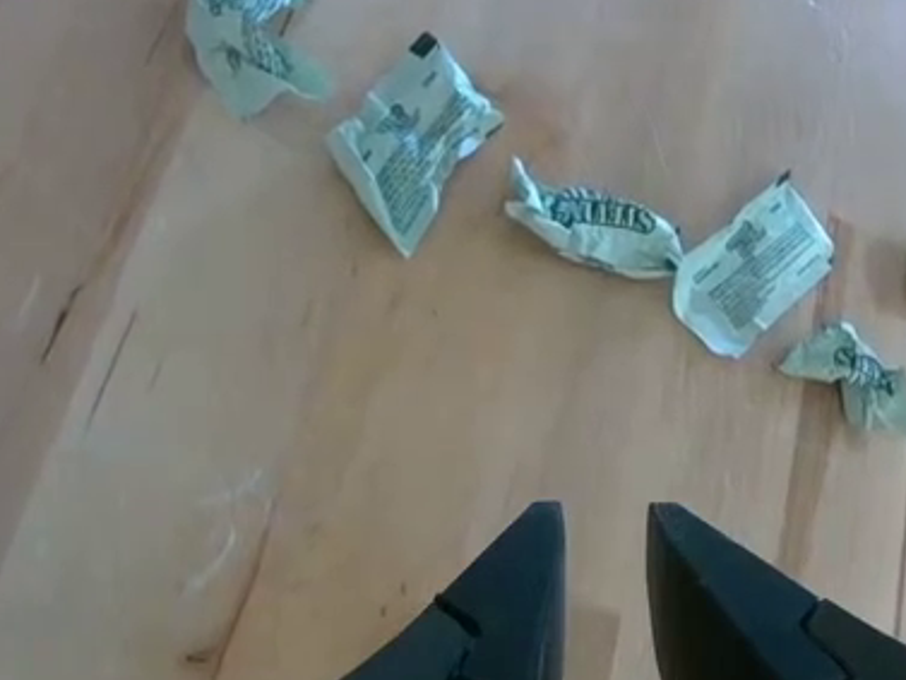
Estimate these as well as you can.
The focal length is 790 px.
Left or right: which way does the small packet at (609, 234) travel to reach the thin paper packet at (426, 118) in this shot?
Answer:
left
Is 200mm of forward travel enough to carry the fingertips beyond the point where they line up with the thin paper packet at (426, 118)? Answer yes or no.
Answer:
yes
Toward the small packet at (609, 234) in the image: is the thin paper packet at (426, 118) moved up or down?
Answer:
down
